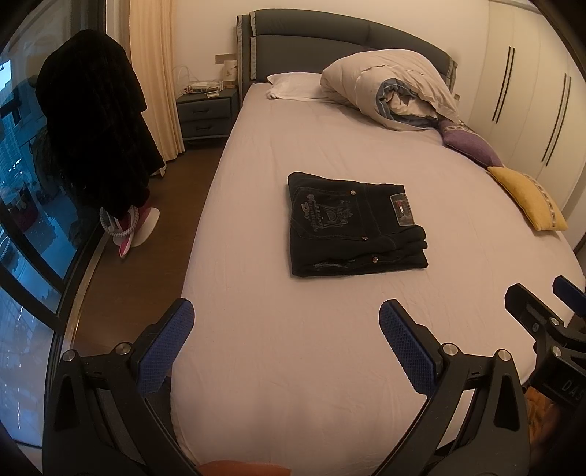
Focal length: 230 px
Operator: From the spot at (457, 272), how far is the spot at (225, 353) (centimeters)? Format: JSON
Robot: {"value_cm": 45.2}
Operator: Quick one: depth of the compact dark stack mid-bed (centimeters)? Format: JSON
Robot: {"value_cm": 26.4}
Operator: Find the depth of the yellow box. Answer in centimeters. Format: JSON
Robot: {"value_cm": null}
